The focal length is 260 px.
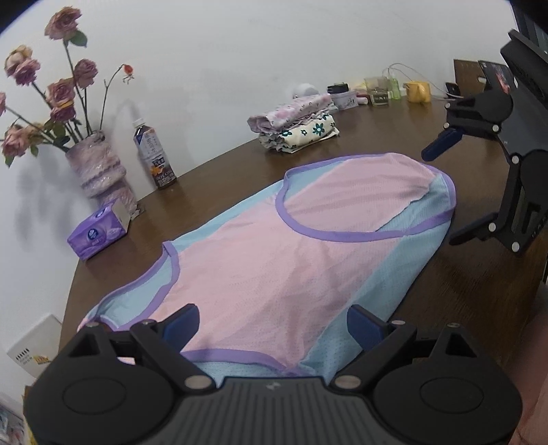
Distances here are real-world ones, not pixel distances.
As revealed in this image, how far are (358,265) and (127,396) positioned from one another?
21.5 centimetres

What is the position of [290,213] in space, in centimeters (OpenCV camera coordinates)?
(2.2, -4.5, 33.3)

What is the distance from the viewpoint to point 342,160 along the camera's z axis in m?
0.42

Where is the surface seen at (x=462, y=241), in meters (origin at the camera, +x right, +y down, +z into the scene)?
(0.168, -0.006, 0.183)

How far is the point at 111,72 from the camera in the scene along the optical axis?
1.555 ft

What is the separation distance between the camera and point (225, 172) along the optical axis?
571mm

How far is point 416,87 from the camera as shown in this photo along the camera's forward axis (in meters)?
0.66

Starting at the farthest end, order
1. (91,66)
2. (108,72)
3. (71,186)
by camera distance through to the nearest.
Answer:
(71,186), (108,72), (91,66)

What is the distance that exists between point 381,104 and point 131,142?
0.83 metres

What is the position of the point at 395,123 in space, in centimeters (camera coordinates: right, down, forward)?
(31.2, -31.9, 54.4)

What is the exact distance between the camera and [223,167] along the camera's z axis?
616mm

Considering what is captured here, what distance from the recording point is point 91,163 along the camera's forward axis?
47.2 centimetres

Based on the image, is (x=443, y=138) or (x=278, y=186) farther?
(x=278, y=186)

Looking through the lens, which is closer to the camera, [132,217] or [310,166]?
[310,166]

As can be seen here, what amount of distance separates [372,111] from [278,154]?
1.311ft

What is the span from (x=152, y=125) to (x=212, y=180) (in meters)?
0.29

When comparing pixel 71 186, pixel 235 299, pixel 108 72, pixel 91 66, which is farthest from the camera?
pixel 71 186

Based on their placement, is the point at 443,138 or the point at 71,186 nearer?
the point at 443,138

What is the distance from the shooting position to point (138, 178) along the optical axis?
25.76 inches

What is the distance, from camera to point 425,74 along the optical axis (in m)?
0.99

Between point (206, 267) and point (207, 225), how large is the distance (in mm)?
100

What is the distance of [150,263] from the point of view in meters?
0.36

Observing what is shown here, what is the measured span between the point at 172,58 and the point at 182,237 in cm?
58.4
